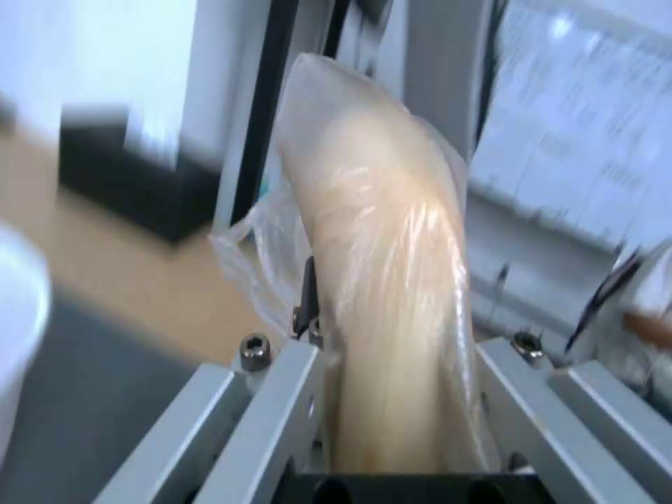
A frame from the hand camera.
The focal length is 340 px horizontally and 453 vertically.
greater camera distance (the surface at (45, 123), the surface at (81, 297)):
The surface at (45, 123)
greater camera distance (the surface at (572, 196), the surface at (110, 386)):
The surface at (572, 196)
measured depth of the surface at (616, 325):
5.0ft
